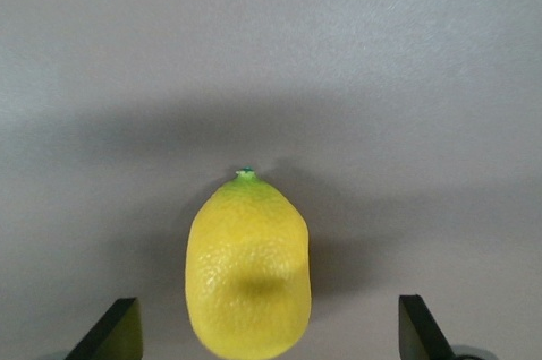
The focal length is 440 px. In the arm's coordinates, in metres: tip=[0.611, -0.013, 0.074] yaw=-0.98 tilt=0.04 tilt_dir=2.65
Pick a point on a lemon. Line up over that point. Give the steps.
Lemon: pixel (248, 267)
Going straight down, the gripper lands at: (276, 271)
Error right in the picture ~ -0.011 m
Error up in the picture ~ 0.003 m
Picture right, in the arm's axes = (cos(yaw), sin(yaw)) = (cos(-0.98), sin(-0.98)) = (0.557, -0.830)
Picture up, in the arm's axes = (-sin(yaw), cos(yaw)) = (0.830, 0.557)
Move = error right * picture right + error up * picture up = -0.011 * (0.557, -0.830) + 0.003 * (0.830, 0.557) = (-0.004, 0.011) m
New position = tip + move = (0.611, -0.013) + (-0.004, 0.011) = (0.607, -0.002) m
Length of the move = sqrt((-0.004)**2 + 0.011**2) = 0.012 m
Already lined up (within 0.02 m)? 0.012 < 0.02, so yes
